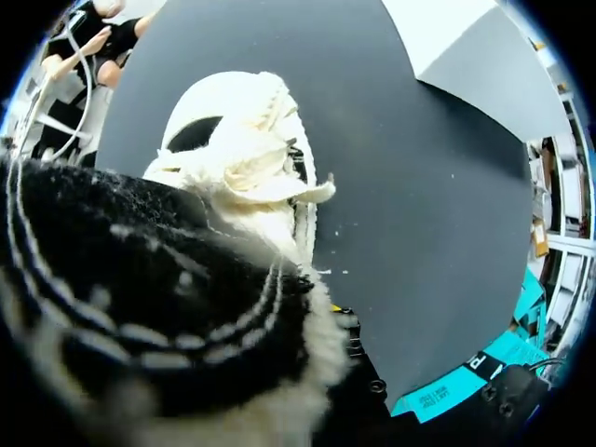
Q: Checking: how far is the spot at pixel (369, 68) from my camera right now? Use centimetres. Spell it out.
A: fourteen centimetres
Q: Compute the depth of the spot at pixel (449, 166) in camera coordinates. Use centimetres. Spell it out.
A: fifteen centimetres
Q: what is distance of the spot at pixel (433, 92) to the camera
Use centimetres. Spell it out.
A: fourteen centimetres
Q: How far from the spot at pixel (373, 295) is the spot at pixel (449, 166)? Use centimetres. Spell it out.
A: fourteen centimetres
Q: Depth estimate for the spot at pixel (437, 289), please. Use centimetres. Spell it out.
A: fifteen centimetres
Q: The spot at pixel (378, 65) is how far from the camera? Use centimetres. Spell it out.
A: fourteen centimetres
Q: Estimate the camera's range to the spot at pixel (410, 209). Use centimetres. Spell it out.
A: fifteen centimetres
